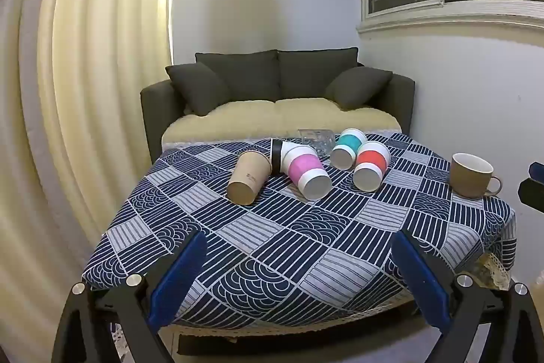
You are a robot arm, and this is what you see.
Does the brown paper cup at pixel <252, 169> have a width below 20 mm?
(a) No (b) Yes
a

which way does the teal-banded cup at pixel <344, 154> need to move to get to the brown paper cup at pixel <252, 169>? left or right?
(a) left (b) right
a

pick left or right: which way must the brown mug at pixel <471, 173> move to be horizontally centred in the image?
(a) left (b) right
a

